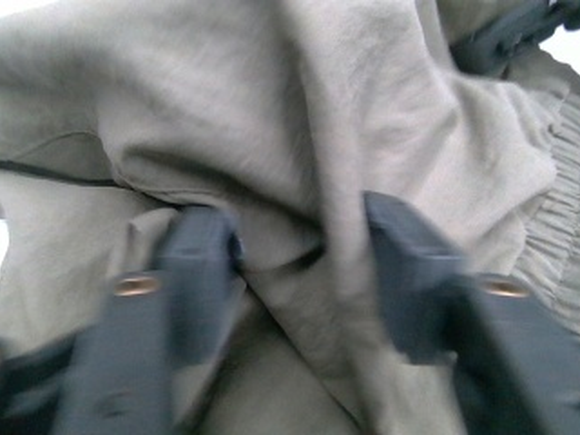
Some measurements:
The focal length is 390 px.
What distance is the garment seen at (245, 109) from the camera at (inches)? 4 in
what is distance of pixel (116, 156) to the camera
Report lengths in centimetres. 9 cm
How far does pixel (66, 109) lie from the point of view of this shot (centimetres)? 10 cm
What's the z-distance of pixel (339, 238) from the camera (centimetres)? 9 cm
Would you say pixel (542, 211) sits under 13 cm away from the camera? Nope
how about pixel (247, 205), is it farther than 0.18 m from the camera Nope
